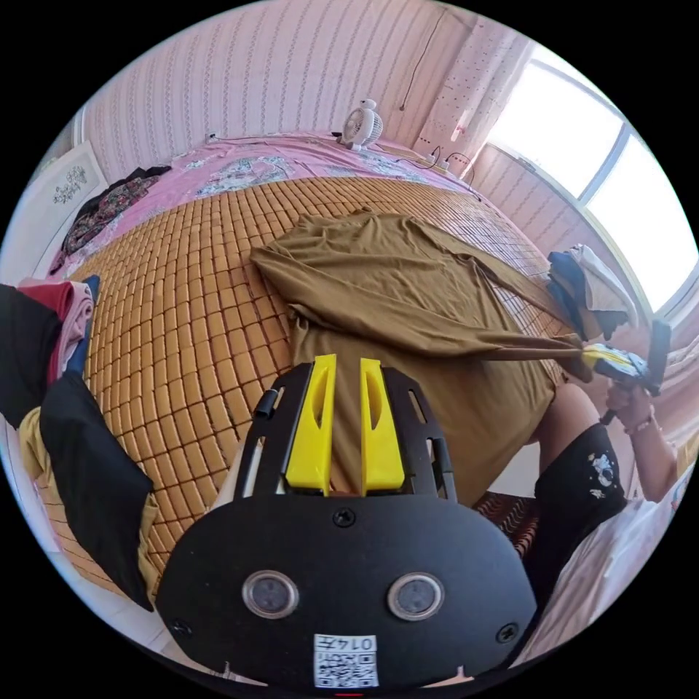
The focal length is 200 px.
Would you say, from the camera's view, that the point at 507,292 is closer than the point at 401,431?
No

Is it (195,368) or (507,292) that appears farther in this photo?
(507,292)

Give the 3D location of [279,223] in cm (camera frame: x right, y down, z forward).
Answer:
(-15.3, -27.5, 35.8)

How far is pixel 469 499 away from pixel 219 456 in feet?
1.06

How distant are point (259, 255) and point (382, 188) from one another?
498 millimetres

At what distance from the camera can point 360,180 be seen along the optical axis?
529 mm

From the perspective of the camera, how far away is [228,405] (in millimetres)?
211

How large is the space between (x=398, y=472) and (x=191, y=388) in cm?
25.9

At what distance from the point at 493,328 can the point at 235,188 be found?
2.434 feet

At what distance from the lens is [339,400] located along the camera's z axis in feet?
0.80

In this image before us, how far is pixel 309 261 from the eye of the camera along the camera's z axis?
1.044 feet

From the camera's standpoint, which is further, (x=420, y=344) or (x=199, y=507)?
(x=420, y=344)

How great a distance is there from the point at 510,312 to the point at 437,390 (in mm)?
316

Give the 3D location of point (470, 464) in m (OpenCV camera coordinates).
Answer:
(0.162, 0.148, 0.233)

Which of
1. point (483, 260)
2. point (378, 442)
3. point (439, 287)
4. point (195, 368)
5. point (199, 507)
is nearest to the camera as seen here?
point (378, 442)

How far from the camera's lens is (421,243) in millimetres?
421

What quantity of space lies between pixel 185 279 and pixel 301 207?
0.30 metres

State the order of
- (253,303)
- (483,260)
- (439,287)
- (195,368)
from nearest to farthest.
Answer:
(195,368) → (253,303) → (439,287) → (483,260)

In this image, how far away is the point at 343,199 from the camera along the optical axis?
0.44 meters

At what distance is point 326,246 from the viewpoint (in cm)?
34.9

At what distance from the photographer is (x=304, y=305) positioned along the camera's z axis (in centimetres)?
27.4

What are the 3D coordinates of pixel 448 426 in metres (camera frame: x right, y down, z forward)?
(0.129, 0.095, 0.253)

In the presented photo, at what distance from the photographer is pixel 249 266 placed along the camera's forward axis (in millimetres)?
298
